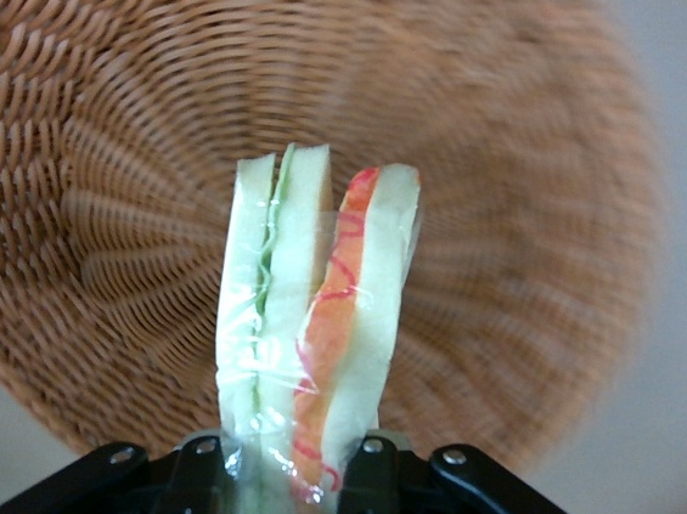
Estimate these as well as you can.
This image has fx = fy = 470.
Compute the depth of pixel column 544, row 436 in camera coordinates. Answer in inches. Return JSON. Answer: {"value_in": 7.9}
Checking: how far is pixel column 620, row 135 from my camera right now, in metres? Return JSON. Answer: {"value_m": 0.157}
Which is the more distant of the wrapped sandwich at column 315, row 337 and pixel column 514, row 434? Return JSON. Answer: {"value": "pixel column 514, row 434"}
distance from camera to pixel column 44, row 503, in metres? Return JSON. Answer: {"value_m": 0.087}
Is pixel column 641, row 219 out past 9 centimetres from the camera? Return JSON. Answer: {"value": true}
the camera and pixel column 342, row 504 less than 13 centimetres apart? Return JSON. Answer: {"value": true}
